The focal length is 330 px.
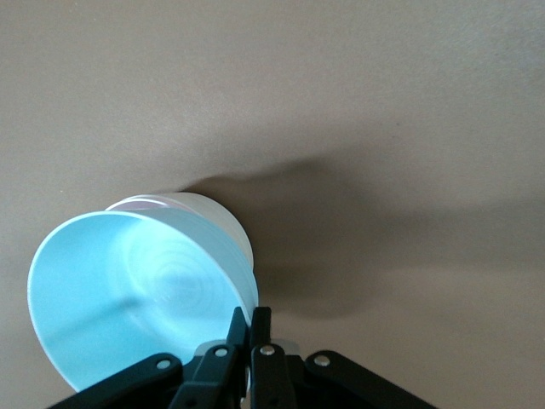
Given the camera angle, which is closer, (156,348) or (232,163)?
(156,348)

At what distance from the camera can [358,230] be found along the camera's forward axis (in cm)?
21.2

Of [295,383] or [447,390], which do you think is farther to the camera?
[447,390]

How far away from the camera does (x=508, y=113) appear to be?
17.0cm

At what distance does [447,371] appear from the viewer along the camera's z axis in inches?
8.80

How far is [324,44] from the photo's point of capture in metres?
0.187

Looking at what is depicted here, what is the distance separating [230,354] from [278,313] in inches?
5.31

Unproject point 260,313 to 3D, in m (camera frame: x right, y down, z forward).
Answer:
(-0.007, 0.049, 0.151)

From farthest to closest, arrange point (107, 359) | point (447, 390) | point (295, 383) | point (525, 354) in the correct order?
point (447, 390)
point (525, 354)
point (107, 359)
point (295, 383)

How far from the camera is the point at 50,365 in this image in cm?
34.0

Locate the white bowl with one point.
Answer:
(223, 223)

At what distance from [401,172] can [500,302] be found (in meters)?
0.101

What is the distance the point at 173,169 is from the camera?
238mm

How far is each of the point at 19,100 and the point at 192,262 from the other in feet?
0.684

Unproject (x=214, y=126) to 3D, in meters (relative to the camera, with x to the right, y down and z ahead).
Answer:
(-0.040, -0.053, 0.220)

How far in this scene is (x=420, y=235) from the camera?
20.3 centimetres

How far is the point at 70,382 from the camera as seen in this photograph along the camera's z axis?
0.155 metres

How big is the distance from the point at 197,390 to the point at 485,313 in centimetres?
19.2
